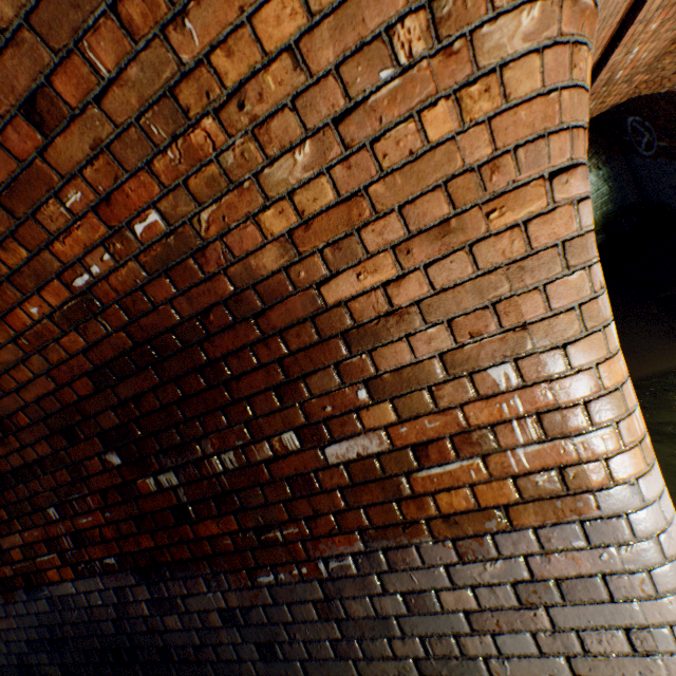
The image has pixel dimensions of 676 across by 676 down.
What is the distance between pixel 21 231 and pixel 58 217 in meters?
0.18

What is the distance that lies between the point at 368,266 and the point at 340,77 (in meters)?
0.49

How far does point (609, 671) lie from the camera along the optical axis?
1101 millimetres

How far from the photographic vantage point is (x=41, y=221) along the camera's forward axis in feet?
3.79

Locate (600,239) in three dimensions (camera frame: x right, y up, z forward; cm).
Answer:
(855, 322, 1101)

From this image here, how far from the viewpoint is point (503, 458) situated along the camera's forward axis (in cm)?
110

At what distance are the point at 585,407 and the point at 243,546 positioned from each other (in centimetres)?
148

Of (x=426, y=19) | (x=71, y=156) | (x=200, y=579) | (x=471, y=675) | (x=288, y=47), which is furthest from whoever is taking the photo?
(x=200, y=579)

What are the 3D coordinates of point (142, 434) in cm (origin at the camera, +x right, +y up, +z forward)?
(-91, -45, 157)

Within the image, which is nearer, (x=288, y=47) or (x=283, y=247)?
(x=288, y=47)

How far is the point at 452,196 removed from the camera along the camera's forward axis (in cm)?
94

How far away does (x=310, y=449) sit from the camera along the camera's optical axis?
51.9 inches

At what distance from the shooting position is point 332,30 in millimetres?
799

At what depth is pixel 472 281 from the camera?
1000 mm

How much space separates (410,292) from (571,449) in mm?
684

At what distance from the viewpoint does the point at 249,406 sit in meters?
1.35

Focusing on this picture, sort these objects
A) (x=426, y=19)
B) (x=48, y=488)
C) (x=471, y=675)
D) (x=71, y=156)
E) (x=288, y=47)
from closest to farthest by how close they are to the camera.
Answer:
(x=426, y=19) → (x=288, y=47) → (x=71, y=156) → (x=471, y=675) → (x=48, y=488)

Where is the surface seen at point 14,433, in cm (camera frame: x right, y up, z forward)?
(-174, -51, 182)

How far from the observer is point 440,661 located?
1.30m

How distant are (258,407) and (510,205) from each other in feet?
3.59

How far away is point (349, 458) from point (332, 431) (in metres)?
0.12

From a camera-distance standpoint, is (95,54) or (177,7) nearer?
(177,7)

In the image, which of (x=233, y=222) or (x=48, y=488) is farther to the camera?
(x=48, y=488)
